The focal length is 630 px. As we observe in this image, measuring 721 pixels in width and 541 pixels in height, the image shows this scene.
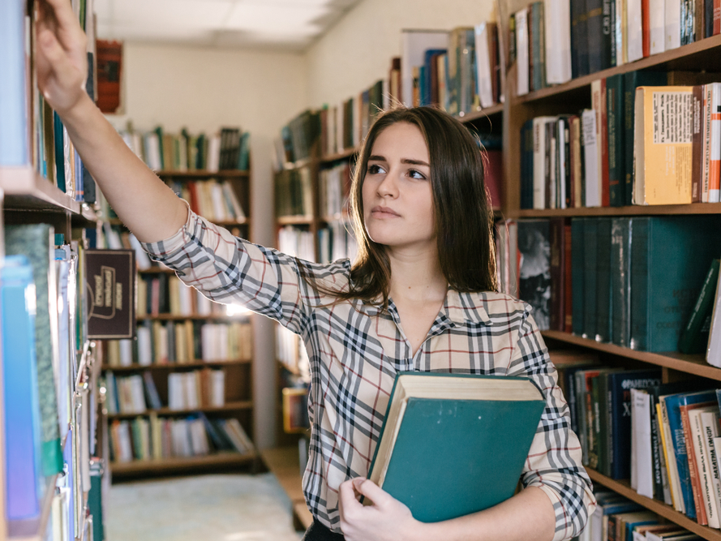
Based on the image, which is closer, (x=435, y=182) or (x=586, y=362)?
(x=435, y=182)

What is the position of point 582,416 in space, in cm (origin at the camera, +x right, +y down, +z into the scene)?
(56, 37, 162)

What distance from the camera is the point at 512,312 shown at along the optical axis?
115 cm

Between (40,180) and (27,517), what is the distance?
0.30m

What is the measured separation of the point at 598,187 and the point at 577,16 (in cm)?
44

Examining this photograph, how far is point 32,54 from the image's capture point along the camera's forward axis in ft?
2.01

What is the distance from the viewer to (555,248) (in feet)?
5.57

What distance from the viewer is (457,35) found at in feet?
6.81

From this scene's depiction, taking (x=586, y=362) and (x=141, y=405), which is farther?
(x=141, y=405)

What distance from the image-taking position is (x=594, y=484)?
65.1 inches

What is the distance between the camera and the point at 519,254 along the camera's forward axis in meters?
1.79

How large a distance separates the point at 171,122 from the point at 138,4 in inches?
35.6

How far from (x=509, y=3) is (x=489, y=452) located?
1391 mm

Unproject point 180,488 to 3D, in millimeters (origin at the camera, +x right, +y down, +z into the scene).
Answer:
(-1085, 1315, 3797)

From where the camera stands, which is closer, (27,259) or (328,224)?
(27,259)

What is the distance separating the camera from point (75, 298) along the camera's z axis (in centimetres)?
109

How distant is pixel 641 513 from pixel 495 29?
1.39 metres

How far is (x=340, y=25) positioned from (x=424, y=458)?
3.50 meters

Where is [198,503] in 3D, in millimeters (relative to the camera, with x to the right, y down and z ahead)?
(-923, 1324, 3586)

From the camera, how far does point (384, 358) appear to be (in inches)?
42.7

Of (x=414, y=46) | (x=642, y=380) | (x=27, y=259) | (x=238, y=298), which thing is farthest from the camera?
(x=414, y=46)

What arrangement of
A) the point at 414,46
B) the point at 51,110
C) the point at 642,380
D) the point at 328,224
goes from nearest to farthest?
the point at 51,110
the point at 642,380
the point at 414,46
the point at 328,224

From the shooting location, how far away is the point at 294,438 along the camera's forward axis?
4349 millimetres
